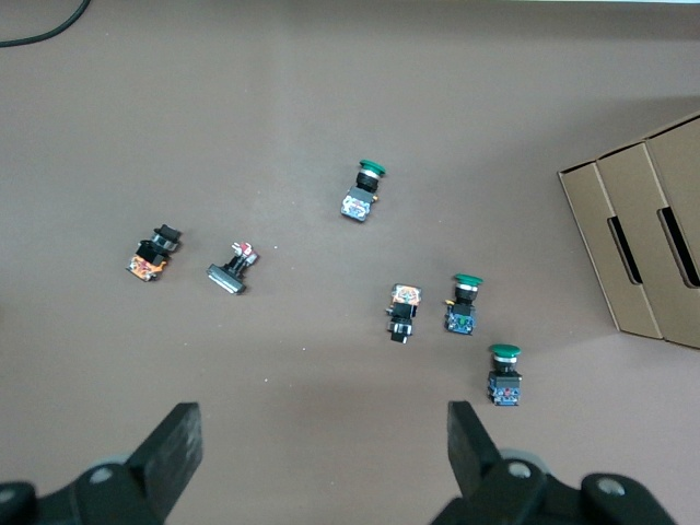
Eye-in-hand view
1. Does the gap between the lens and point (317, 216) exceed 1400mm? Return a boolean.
false
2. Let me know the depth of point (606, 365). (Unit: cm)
Around 59.0cm.
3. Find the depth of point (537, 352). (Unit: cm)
Roughly 58.9cm from the viewpoint.
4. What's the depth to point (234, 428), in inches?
Somewhere near 22.9in.
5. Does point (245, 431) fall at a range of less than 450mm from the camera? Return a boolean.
false
